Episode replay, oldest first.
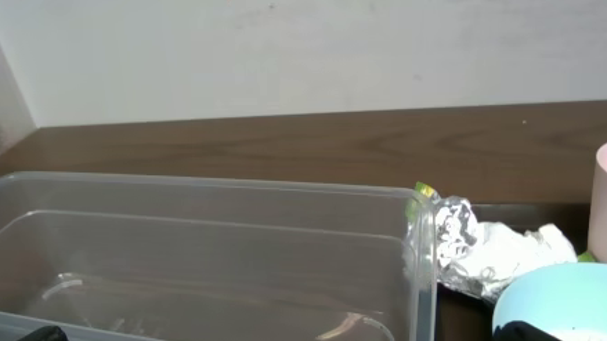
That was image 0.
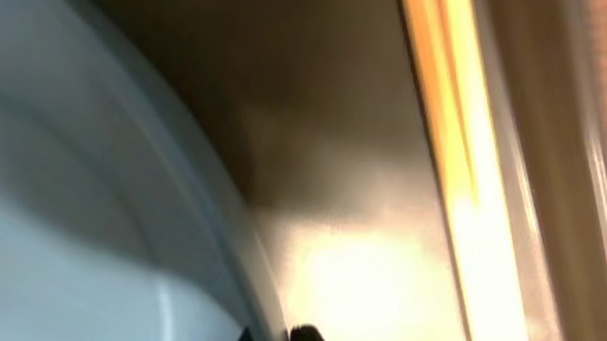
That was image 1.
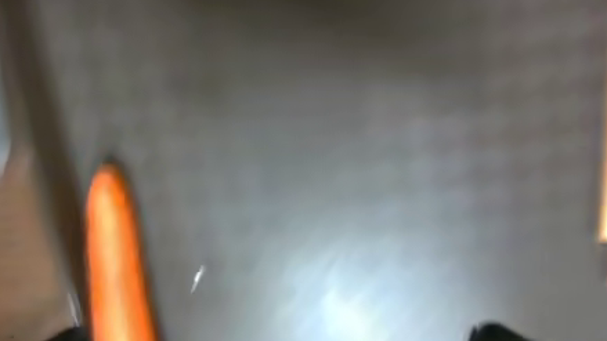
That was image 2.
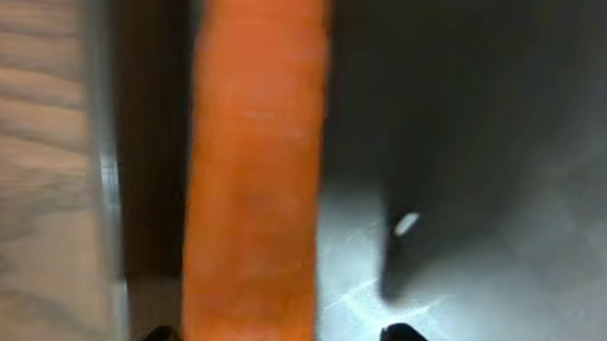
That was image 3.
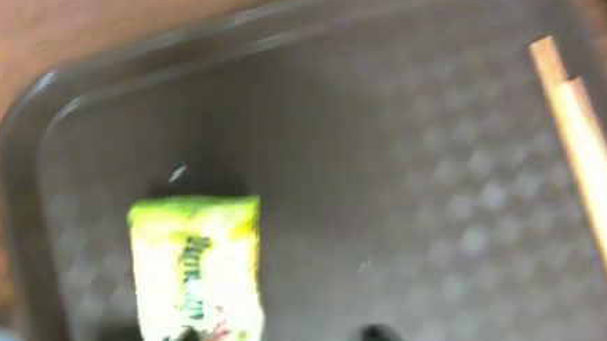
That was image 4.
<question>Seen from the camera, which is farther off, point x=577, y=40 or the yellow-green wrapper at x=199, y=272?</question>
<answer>point x=577, y=40</answer>
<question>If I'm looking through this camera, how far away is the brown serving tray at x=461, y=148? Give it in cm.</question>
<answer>23.1</answer>
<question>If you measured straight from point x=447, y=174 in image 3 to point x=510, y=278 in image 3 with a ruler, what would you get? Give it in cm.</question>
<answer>2.8</answer>
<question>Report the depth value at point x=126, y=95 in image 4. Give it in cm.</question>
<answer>23.2</answer>
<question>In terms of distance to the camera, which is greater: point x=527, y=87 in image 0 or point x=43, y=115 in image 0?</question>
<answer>point x=43, y=115 in image 0</answer>
